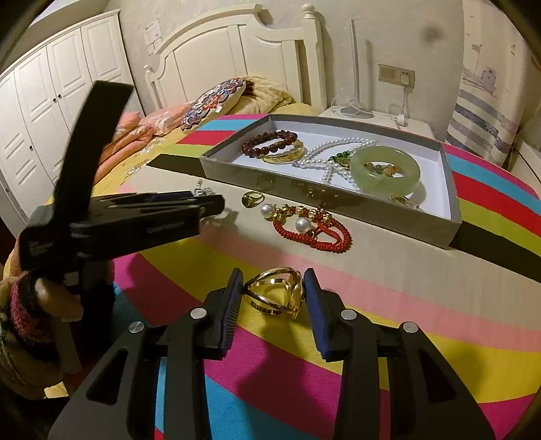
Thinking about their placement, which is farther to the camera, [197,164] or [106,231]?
[197,164]

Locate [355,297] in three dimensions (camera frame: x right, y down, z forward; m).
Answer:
(0.057, 0.051, 0.129)

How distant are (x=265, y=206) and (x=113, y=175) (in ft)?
3.421

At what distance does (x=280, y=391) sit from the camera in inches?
3.70

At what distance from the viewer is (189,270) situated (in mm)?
167

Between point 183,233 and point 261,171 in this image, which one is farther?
point 261,171

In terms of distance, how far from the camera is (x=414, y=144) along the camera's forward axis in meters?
0.229

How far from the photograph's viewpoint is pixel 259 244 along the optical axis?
176 mm

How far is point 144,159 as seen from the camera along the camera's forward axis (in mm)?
844

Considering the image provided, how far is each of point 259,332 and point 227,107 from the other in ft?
2.837

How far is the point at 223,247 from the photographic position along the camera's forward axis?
180 mm

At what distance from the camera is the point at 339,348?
0.064 m

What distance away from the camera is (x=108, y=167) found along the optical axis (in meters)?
0.865

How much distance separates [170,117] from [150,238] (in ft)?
4.382

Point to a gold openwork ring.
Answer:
(276, 294)

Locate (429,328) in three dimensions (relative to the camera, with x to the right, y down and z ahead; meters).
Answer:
(0.108, 0.071, 0.099)

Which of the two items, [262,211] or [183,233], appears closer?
[183,233]

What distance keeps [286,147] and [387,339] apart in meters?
0.277
